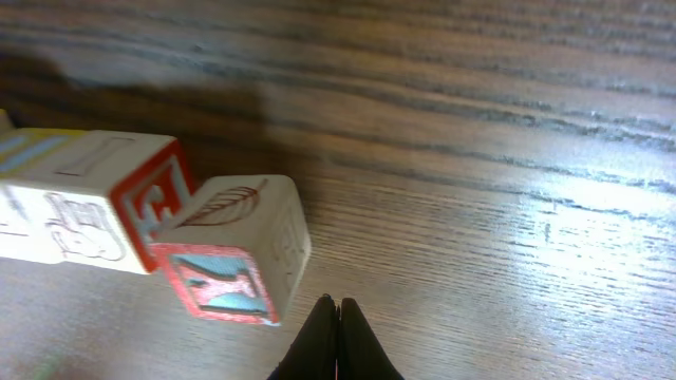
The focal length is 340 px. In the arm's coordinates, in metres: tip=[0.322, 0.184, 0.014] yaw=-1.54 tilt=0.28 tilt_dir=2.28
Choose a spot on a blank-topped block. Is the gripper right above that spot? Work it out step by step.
Blank-topped block: at (230, 248)
Spot straight below the gripper: (350, 255)
Gap right in the image ≈ -0.023 m
Gap up in the image ≈ 0.027 m
Image right, in the arm's axes = (cos(yaw), sin(yaw)) = (cos(-1.54), sin(-1.54)) = (0.031, -1.000)
Image up, in the arm's axes = (-sin(yaw), cos(yaw)) = (1.000, 0.031)
Move = gap right × image right + gap up × image up = -0.023 × (0.031, -1.000) + 0.027 × (1.000, 0.031) = (0.026, 0.024) m
Goal = tip + move = (0.322, 0.184) + (0.026, 0.024) = (0.348, 0.208) m
Length of the move = √(0.026² + 0.024²) = 0.035 m
Lined up (within 0.02 m)? 0.035 ≥ 0.02, so no
